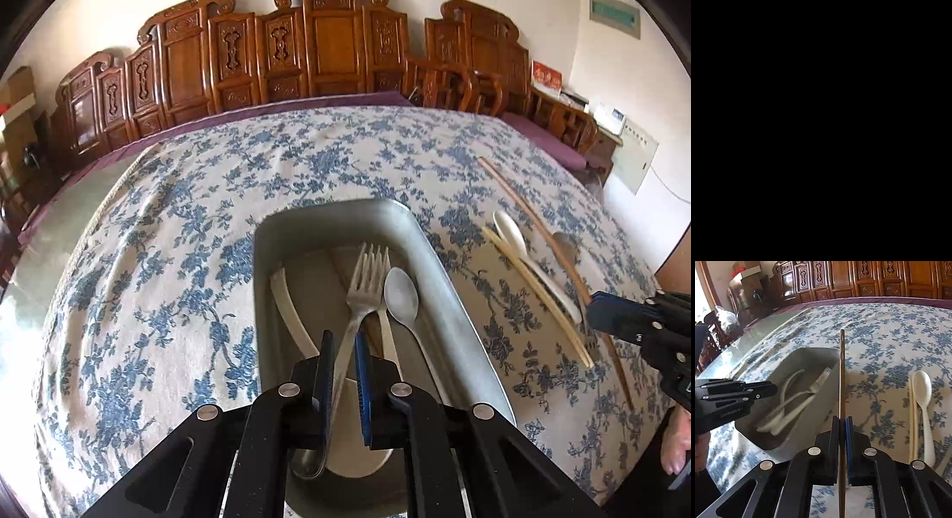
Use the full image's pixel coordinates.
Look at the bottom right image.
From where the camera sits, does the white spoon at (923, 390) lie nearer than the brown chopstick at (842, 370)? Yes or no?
no
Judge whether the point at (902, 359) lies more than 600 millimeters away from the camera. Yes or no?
no
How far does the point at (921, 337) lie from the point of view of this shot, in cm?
31.7 centimeters
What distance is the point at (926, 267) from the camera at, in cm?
67.8 centimeters
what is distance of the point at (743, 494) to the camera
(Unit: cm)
5.2 centimeters
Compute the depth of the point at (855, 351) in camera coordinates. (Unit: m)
0.347 meters
